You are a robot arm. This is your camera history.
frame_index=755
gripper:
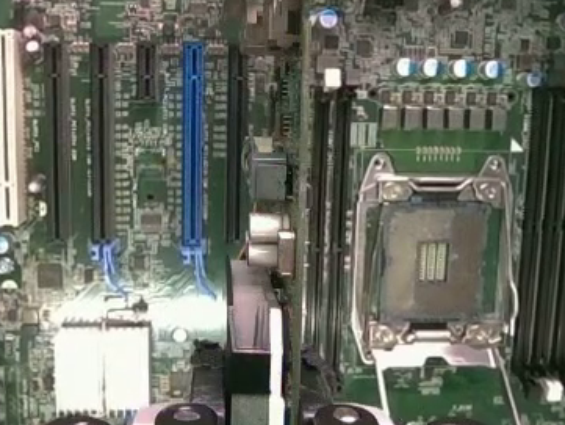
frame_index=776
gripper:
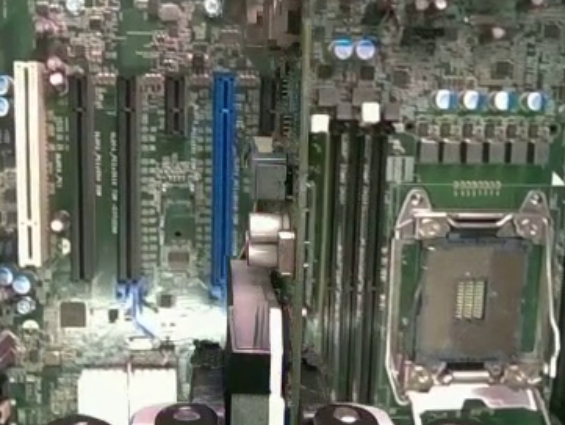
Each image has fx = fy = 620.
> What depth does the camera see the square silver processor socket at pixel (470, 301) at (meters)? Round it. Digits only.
0.28
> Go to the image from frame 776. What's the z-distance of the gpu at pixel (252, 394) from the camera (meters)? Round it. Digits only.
0.12
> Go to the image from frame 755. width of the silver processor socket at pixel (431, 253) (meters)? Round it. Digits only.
0.08
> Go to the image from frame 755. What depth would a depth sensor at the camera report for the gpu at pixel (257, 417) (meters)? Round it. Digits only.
0.12
